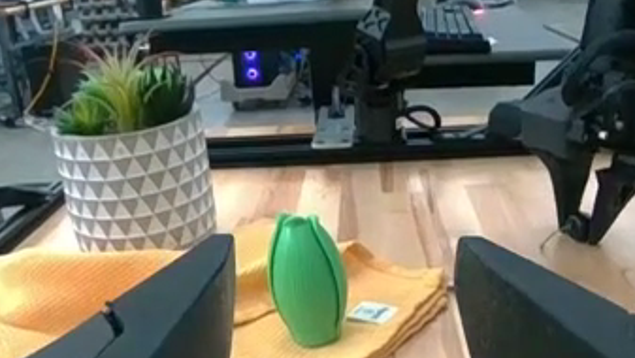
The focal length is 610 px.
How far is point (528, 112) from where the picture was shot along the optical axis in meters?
0.45

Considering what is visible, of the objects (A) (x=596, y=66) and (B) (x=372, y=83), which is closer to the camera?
(A) (x=596, y=66)

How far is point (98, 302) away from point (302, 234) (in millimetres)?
145

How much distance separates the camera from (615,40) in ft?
1.33

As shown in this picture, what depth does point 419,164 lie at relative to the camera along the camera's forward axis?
2.048 feet

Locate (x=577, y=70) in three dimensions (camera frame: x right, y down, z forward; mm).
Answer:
(179, -75, 425)

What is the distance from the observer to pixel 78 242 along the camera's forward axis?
549mm

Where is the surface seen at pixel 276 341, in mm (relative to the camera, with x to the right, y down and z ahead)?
(-26, 101, 383)

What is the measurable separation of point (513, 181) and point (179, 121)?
0.31m

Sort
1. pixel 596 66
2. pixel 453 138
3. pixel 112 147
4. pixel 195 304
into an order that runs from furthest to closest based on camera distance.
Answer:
pixel 453 138, pixel 112 147, pixel 596 66, pixel 195 304

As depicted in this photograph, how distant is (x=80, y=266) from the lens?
41.6 cm

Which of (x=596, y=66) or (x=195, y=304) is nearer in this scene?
(x=195, y=304)

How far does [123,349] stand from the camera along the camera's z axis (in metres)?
0.07

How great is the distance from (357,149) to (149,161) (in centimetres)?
25.2

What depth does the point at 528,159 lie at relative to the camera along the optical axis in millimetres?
633

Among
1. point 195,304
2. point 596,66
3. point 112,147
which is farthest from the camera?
point 112,147

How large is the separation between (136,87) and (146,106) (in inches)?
0.70

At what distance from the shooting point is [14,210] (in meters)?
0.67

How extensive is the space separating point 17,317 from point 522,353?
36.4cm

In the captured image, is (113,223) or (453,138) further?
(453,138)

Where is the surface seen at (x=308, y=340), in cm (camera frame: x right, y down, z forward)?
(-0.6, 9.7, 37.3)

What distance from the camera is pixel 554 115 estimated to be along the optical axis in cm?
43.9

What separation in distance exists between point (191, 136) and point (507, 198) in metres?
0.28
